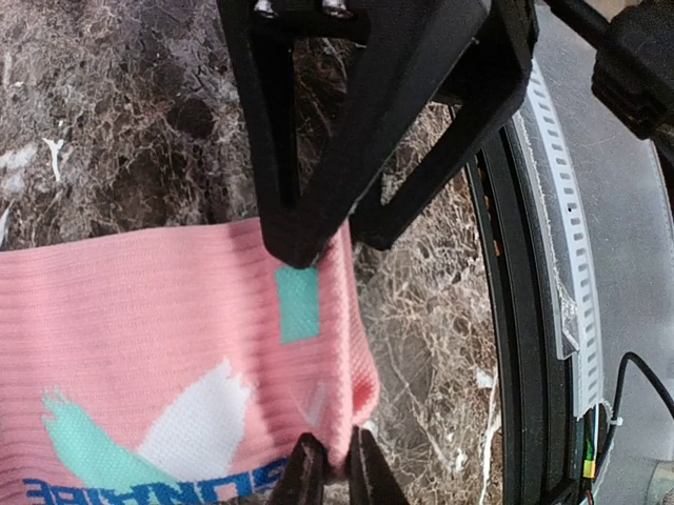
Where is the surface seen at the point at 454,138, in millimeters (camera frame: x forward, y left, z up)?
(108, -41, 37)

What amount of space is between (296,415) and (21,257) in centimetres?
9.8

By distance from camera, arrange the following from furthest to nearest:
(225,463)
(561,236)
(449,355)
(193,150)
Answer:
(561,236)
(449,355)
(193,150)
(225,463)

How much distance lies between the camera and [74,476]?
0.074 metres

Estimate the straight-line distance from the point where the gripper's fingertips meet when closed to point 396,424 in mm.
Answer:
51

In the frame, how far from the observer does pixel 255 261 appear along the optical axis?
0.111 metres

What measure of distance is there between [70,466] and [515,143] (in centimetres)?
26.1

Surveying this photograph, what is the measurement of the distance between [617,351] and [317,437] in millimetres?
286

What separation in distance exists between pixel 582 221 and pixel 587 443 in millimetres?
174

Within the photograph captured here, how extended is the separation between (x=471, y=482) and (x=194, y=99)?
0.212 metres

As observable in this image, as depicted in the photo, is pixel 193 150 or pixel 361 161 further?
pixel 193 150

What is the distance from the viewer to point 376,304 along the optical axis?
0.451 ft

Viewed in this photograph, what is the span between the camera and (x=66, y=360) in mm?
82

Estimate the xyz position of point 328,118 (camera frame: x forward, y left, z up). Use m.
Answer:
(0.141, 0.000, 0.055)

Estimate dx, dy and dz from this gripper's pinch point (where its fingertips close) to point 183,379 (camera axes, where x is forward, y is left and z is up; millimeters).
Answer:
(2, 44, 18)

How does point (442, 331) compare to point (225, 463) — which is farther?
point (442, 331)

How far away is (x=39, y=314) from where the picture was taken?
0.082 metres

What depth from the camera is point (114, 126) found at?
0.104 m

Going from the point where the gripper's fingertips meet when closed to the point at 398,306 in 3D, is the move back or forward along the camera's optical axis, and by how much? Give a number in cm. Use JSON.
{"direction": "forward", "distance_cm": 5.0}

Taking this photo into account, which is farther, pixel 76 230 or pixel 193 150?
pixel 193 150

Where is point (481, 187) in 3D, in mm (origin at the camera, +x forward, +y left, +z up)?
(175, -80, 34)

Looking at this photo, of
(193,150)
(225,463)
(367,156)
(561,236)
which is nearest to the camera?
(367,156)

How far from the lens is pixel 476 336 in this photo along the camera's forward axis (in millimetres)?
159

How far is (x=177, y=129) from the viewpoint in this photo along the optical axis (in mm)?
114

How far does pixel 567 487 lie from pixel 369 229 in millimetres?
238

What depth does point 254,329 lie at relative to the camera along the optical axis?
0.343 feet

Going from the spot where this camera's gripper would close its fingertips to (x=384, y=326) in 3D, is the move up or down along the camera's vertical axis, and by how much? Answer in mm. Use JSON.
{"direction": "up", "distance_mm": 26}
